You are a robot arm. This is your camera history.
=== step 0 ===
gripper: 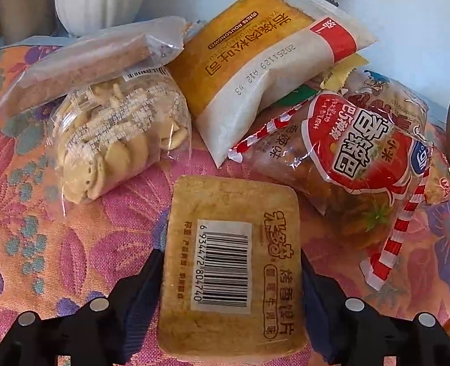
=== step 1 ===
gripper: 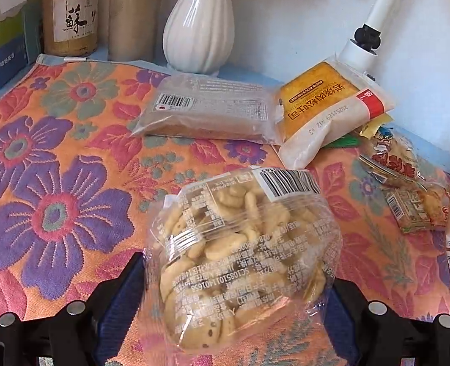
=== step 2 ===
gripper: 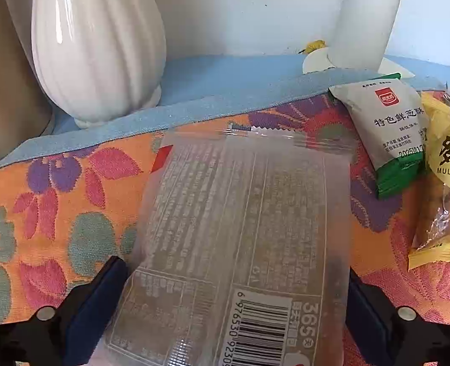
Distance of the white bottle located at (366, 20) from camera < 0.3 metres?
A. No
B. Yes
B.

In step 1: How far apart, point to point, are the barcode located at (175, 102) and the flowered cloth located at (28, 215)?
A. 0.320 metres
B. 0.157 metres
B.

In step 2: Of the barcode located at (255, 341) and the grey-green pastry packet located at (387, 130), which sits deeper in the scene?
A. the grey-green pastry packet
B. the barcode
A.

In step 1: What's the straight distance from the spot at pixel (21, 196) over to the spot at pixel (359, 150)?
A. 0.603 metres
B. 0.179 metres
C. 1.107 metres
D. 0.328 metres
D.

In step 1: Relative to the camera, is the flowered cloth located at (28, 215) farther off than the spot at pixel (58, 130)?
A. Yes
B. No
B.

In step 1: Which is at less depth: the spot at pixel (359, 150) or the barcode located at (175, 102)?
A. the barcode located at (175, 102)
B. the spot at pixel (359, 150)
A.

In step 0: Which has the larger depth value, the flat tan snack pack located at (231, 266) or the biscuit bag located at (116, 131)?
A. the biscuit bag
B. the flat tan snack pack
A.

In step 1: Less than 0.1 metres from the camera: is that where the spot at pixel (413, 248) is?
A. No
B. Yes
A.

